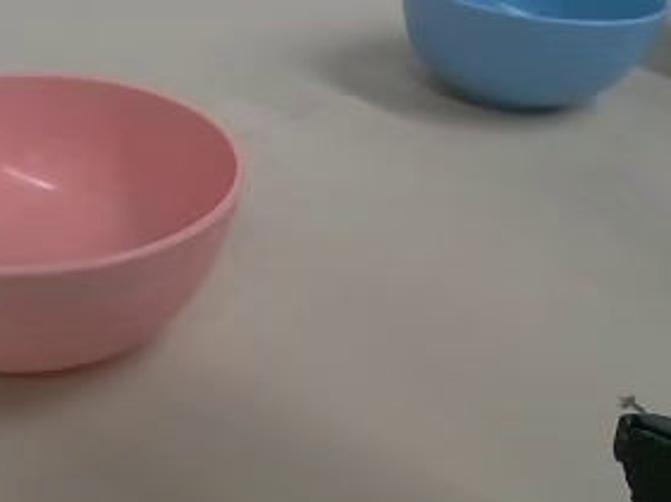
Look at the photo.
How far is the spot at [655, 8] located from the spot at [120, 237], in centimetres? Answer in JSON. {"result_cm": 30.3}
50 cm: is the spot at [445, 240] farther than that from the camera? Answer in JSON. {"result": false}
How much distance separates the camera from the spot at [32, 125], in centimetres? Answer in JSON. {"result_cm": 33.1}
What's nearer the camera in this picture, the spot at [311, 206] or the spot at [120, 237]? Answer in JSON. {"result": "spot at [120, 237]"}
